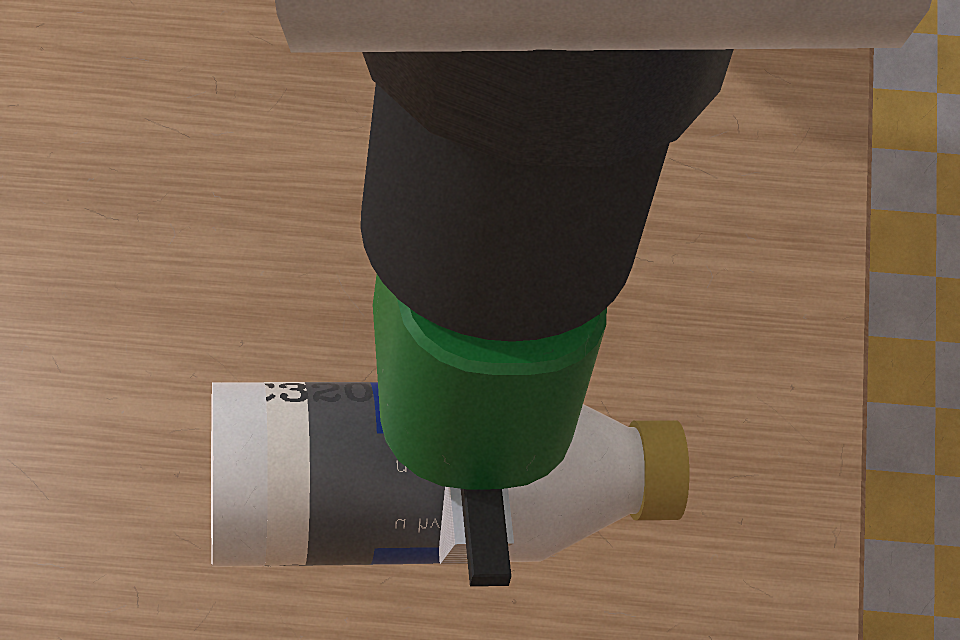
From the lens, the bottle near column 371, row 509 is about 21.2 in away.
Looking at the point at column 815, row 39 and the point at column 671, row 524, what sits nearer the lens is the point at column 815, row 39.
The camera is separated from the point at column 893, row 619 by 56.6 in.
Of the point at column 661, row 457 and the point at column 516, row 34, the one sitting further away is the point at column 661, row 457.
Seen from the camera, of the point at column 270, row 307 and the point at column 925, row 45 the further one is the point at column 925, row 45.
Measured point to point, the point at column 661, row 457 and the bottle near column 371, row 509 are 3.5 in apart.
